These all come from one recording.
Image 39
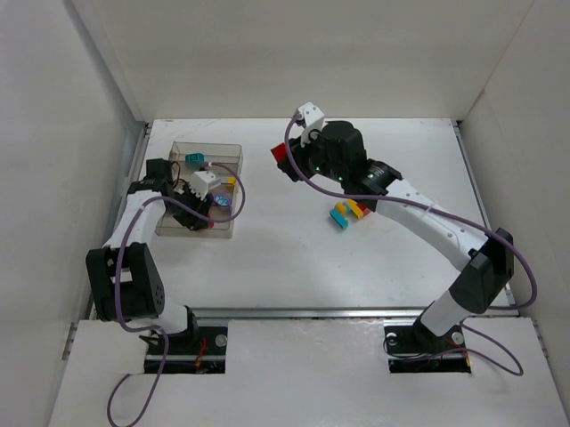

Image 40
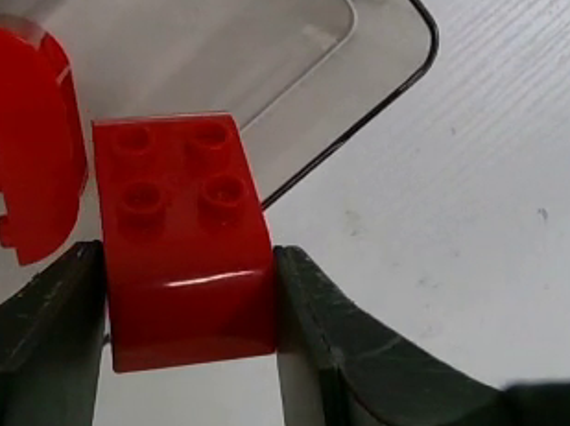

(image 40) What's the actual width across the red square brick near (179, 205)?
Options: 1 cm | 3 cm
3 cm
